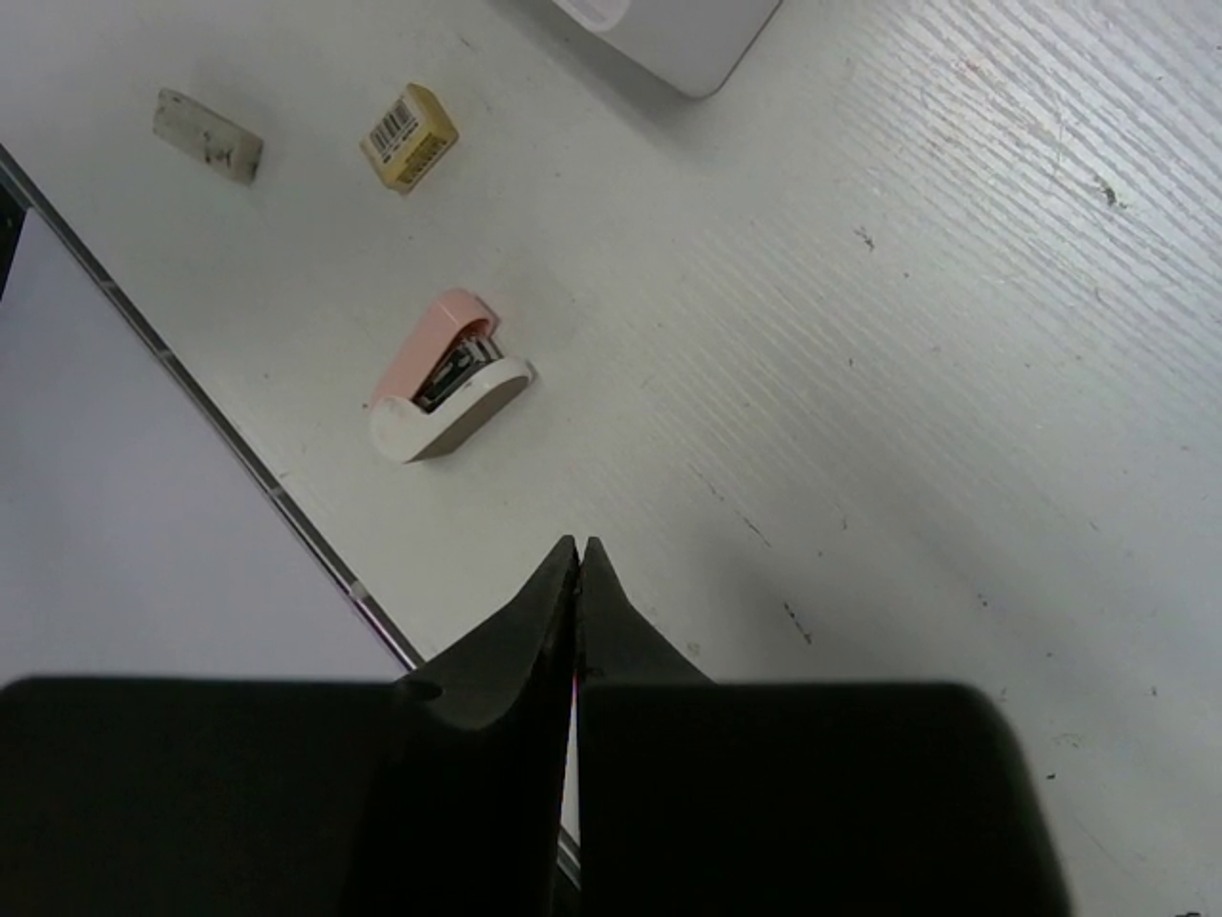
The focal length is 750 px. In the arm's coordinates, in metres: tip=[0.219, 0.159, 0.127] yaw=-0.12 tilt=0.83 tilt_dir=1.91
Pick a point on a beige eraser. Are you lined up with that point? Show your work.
Beige eraser: pixel (409, 138)
Where the gripper would land if it went straight down: (742, 469)
Offset right in the picture ≈ -0.125 m
Offset up in the picture ≈ 0.116 m
Picture right, in the arm's axes = (cos(yaw), sin(yaw)) = (cos(-0.12), sin(-0.12)) = (0.993, -0.120)
Picture up, in the arm's axes = (-sin(yaw), cos(yaw)) = (0.120, 0.993)
Move = offset right × picture right + offset up × picture up = -0.125 × (0.993, -0.120) + 0.116 × (0.120, 0.993) = (-0.110, 0.130) m
Target = tip + move = (0.219, 0.159) + (-0.110, 0.130) = (0.109, 0.289) m
Length of the move = √((-0.110)² + 0.130²) = 0.170 m
Lined up (within 0.02 m)? 0.170 ≥ 0.02, so no
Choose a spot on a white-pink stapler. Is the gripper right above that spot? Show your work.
White-pink stapler: pixel (449, 379)
Where the gripper would land if it went straight down: (742, 469)
Offset right in the picture ≈ -0.106 m
Offset up in the picture ≈ 0.028 m
Picture right, in the arm's axes = (cos(yaw), sin(yaw)) = (cos(-0.12), sin(-0.12)) = (0.993, -0.120)
Picture up, in the arm's axes = (-sin(yaw), cos(yaw)) = (0.120, 0.993)
Move = offset right × picture right + offset up × picture up = -0.106 × (0.993, -0.120) + 0.028 × (0.120, 0.993) = (-0.102, 0.041) m
Target = tip + move = (0.219, 0.159) + (-0.102, 0.041) = (0.117, 0.200) m
Length of the move = √((-0.102)² + 0.041²) = 0.110 m
Lined up (within 0.02 m)? 0.110 ≥ 0.02, so no
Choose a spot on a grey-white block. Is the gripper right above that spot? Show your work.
Grey-white block: pixel (207, 134)
Where the gripper would land if it went straight down: (742, 469)
Offset right in the picture ≈ -0.236 m
Offset up in the picture ≈ 0.130 m
Picture right, in the arm's axes = (cos(yaw), sin(yaw)) = (cos(-0.12), sin(-0.12)) = (0.993, -0.120)
Picture up, in the arm's axes = (-sin(yaw), cos(yaw)) = (0.120, 0.993)
Move = offset right × picture right + offset up × picture up = -0.236 × (0.993, -0.120) + 0.130 × (0.120, 0.993) = (-0.219, 0.157) m
Target = tip + move = (0.219, 0.159) + (-0.219, 0.157) = (0.000, 0.316) m
Length of the move = √((-0.219)² + 0.157²) = 0.269 m
Lined up (within 0.02 m)? 0.269 ≥ 0.02, so no
